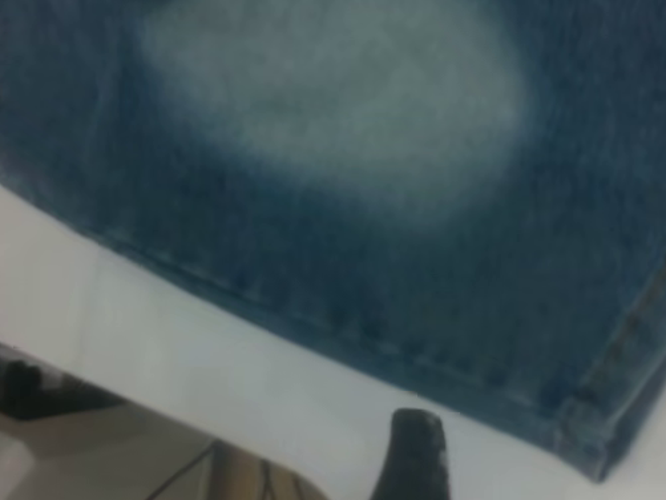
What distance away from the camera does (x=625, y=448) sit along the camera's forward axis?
27.4 cm

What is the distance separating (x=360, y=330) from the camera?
13.03 inches

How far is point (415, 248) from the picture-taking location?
1.045 feet

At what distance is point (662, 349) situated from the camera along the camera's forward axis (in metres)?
0.269

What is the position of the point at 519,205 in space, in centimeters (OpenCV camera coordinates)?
(6.8, -1.6, 29.6)

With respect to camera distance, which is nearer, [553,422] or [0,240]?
[553,422]

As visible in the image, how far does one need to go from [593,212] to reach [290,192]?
0.428ft

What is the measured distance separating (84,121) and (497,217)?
8.97 inches

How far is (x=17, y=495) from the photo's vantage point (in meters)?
1.067

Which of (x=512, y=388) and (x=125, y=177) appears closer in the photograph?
(x=512, y=388)

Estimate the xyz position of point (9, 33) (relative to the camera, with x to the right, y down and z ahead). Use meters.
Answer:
(-0.174, -0.116, 0.442)

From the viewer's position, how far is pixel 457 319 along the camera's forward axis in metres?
0.308

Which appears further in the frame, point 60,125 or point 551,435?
point 60,125

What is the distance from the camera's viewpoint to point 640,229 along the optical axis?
27.3 centimetres

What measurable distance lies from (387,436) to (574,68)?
0.158 metres

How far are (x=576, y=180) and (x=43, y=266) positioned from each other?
0.288m

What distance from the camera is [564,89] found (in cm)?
28.8

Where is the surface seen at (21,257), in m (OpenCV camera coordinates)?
(-0.170, 0.004, 0.448)

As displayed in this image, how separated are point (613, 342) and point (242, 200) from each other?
172mm

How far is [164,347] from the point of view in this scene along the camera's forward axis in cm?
39.1
